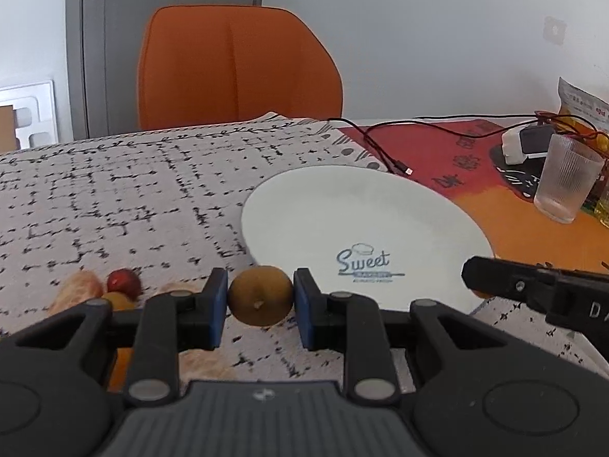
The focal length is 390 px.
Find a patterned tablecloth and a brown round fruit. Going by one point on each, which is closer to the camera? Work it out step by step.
Patterned tablecloth: pixel (9, 213), depth ≈ 30.8 cm
Brown round fruit: pixel (260, 296), depth ≈ 12.9 cm
Comparison: 12.9 < 30.8
Closer: brown round fruit
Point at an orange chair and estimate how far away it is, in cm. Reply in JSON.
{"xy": [238, 69], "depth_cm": 80.9}
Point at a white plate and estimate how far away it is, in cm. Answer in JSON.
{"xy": [308, 203], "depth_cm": 34.4}
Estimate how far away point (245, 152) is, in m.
0.46
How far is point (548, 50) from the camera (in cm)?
61.4
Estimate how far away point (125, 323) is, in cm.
8.9
